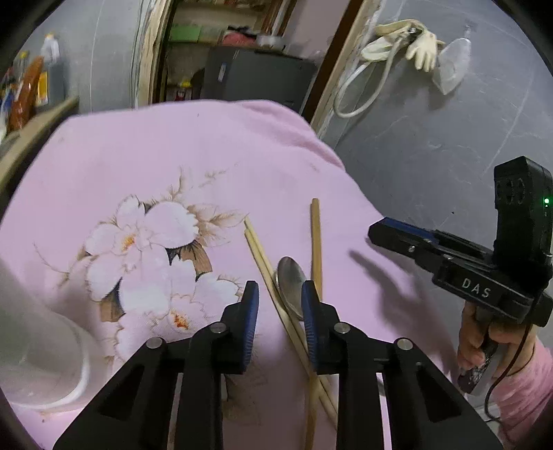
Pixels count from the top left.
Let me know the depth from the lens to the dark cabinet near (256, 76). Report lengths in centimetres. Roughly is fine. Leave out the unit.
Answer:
85
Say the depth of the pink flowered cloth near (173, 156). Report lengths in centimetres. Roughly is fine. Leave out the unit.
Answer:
21
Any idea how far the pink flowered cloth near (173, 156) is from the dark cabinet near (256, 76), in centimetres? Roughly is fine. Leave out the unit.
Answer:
94
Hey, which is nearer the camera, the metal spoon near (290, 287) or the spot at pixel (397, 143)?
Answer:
metal spoon near (290, 287)
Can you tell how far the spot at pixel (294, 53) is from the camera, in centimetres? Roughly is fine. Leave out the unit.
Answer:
109
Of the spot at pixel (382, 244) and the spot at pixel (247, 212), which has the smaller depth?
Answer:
spot at pixel (382, 244)
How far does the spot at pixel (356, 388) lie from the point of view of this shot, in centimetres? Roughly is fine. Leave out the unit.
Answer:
5
